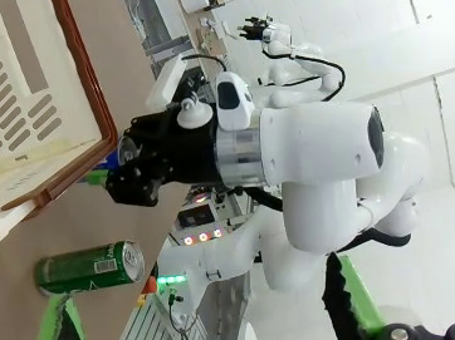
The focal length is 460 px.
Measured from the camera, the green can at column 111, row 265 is 50.6cm away.
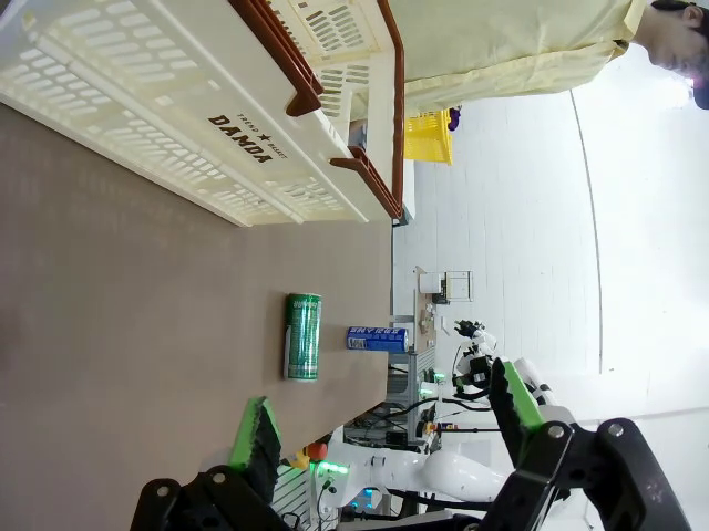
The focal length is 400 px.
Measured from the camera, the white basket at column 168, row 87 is 20.1cm away.
